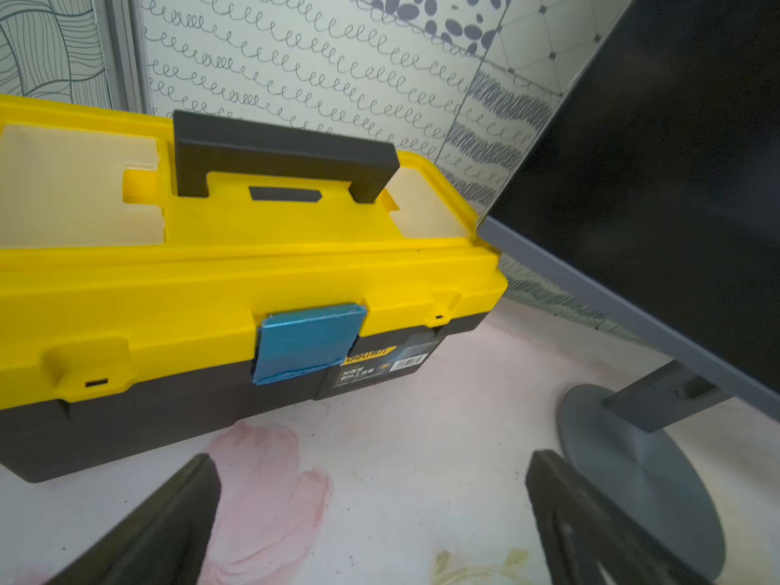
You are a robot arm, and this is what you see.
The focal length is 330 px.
For the yellow toolbox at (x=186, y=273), give the up-or-down offset from the gripper's boresight in the wrist image. Measure in cm. Tell me briefly. -> Shift 2.5 cm up to line up.
Which way to the yellow toolbox from the tool tip, left or right? Tell me briefly. -> Looks like left.
Robot, how far forward along the approach axis is the yellow toolbox from your fingertips? Measure in cm. Tell me briefly. -> Approx. 7.4 cm.
